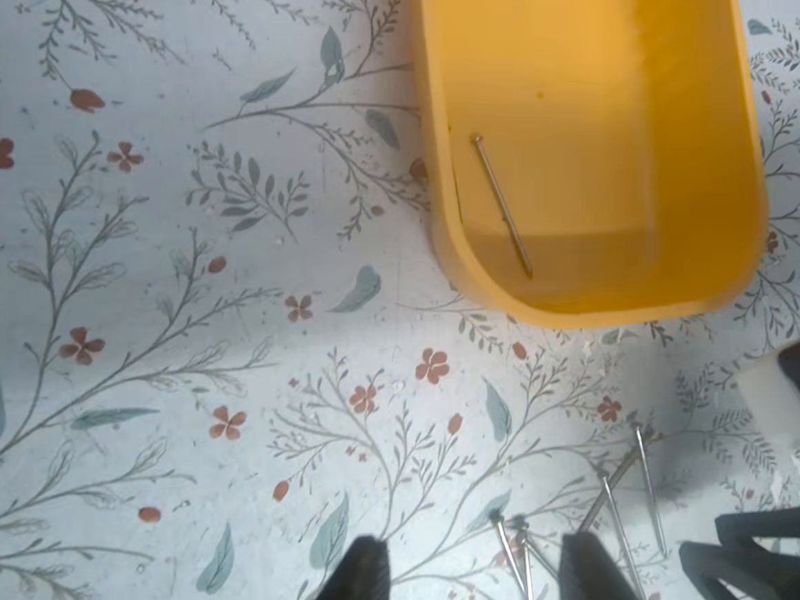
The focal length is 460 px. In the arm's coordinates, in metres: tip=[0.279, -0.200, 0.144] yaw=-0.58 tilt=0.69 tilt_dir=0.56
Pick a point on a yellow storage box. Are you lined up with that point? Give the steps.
Yellow storage box: at (596, 59)
Spot straight below the gripper: (378, 453)
Gap right in the image ≈ 0.123 m
Gap up in the image ≈ 0.208 m
Image right, in the arm's axes = (cos(yaw), sin(yaw)) = (cos(-0.58), sin(-0.58)) = (0.836, -0.548)
Image up, in the arm's axes = (-sin(yaw), cos(yaw)) = (0.548, 0.836)
Move = gap right · image right + gap up · image up = 0.123 · (0.836, -0.548) + 0.208 · (0.548, 0.836) = (0.217, 0.106) m
Goal = tip + move = (0.279, -0.200) + (0.217, 0.106) = (0.496, -0.094) m
Distance to move = √(0.217² + 0.106²) = 0.242 m
Lined up (within 0.02 m)? 0.242 ≥ 0.02, so no
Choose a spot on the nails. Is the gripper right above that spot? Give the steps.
Nails: at (527, 570)
Spot straight below the gripper: (378, 453)
Gap right in the image ≈ 0.077 m
Gap up in the image ≈ -0.059 m
Image right, in the arm's axes = (cos(yaw), sin(yaw)) = (cos(-0.58), sin(-0.58)) = (0.836, -0.548)
Image up, in the arm's axes = (-sin(yaw), cos(yaw)) = (0.548, 0.836)
Move = gap right · image right + gap up · image up = 0.077 · (0.836, -0.548) + (-0.059) · (0.548, 0.836) = (0.032, -0.092) m
Goal = tip + move = (0.279, -0.200) + (0.032, -0.092) = (0.311, -0.292) m
Distance to move = √(0.032² + (-0.092)²) = 0.097 m
Lined up (within 0.02 m)? 0.097 ≥ 0.02, so no
